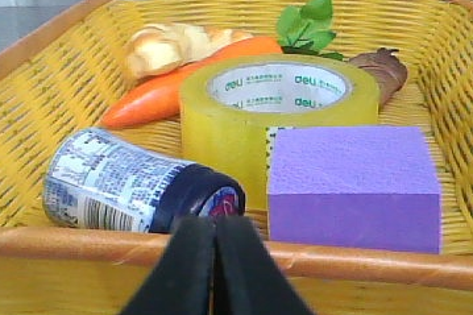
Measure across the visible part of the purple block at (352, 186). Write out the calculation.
True size ≈ 5.9 cm
Endpoints: (268, 182), (441, 191)
Size in the image = sqrt((441 - 268)^2 + (191 - 182)^2) = 173 px
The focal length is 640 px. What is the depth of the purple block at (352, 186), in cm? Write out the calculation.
Depth = focal length * true size / size in the image = 640 * 5.9 / 173 = 21.8 cm
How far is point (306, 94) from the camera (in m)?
0.388
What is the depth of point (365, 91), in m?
0.345
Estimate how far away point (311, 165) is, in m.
0.241
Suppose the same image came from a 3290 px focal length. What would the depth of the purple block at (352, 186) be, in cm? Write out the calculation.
Depth = focal length * true size / size in the image = 3290 * 5.9 / 173 = 112.2 cm
